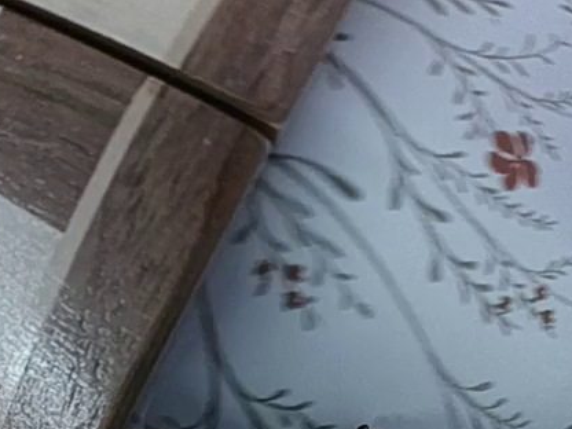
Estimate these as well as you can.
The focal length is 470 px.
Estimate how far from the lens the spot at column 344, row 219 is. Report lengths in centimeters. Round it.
Around 10 cm.

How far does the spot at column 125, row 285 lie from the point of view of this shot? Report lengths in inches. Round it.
It's 3 in away.

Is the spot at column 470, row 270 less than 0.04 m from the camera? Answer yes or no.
no

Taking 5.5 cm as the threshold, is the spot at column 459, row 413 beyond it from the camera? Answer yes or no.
yes

